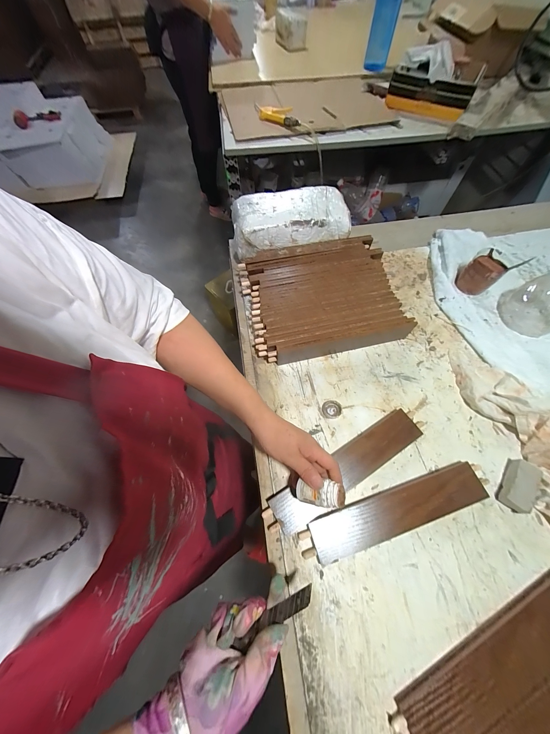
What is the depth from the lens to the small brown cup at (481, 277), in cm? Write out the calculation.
Opposite edges: (459, 290), (499, 260)
Actual size parallel to the image plane ≈ 10.3 cm
Apparent size = √((499 - 459)² + (290 - 260)²) = 50 px
Focal length ≈ 240 px
Distance = focal length · actual size / apparent size = 240 · 10.3 / 50 = 49.4 cm
